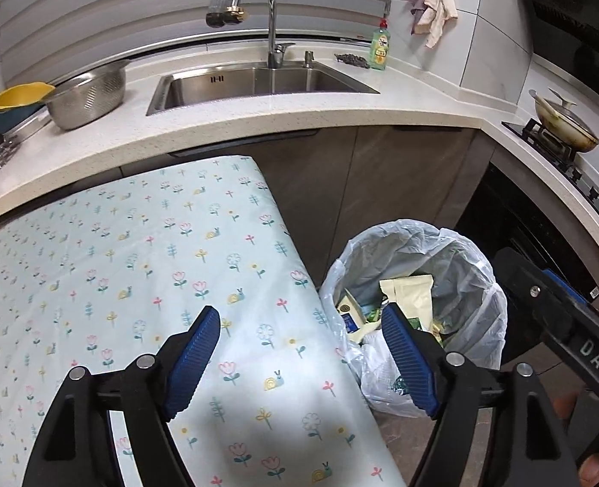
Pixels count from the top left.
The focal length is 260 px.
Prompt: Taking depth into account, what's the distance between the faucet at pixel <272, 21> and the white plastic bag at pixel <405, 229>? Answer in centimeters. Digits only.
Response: 77.0

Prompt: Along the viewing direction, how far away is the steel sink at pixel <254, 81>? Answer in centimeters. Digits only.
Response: 78.8

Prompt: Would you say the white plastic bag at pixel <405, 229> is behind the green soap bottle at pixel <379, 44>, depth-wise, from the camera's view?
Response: no

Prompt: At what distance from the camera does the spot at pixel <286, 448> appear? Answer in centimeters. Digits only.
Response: 17.3

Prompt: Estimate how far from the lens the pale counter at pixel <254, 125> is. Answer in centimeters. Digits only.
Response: 43.9

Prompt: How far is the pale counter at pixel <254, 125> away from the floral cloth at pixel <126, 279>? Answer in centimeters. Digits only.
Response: 33.5

